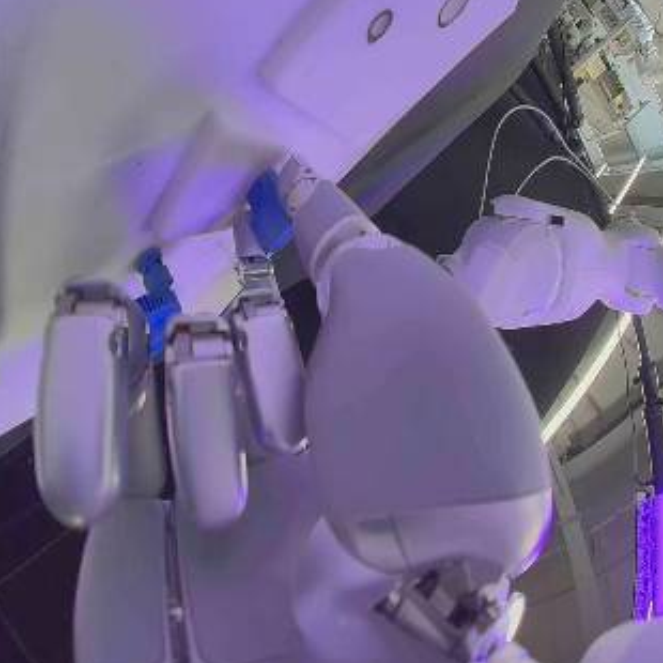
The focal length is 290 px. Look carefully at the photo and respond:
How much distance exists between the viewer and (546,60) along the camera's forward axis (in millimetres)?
432

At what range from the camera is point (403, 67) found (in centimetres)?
12.0

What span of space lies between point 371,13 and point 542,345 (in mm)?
1299

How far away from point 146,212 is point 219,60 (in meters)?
0.056

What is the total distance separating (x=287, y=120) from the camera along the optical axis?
107mm

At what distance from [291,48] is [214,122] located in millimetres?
32

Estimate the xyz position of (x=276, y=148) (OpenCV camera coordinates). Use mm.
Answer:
(-24, -65, 116)

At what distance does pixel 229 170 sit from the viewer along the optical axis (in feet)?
0.333

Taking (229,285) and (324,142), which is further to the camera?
(229,285)

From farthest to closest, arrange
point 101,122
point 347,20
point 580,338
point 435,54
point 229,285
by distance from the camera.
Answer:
1. point 580,338
2. point 229,285
3. point 435,54
4. point 347,20
5. point 101,122

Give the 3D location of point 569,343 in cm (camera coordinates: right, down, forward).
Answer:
(108.3, 8.0, 106.2)

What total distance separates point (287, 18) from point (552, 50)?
2.282ft

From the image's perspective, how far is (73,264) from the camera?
78 millimetres

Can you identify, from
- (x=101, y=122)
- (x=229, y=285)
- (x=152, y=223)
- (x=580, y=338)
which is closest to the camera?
(x=101, y=122)

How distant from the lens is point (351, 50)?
0.084m

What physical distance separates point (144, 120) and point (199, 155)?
1.00 inches

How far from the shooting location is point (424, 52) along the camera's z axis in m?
0.118

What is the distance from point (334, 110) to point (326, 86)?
0.065 feet

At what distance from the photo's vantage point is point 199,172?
89mm

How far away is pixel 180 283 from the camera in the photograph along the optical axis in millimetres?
174

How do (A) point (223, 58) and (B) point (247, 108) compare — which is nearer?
(A) point (223, 58)

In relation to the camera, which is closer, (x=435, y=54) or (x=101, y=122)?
(x=101, y=122)

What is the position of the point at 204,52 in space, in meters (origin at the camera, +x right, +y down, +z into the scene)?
(-0.034, -0.057, 0.056)
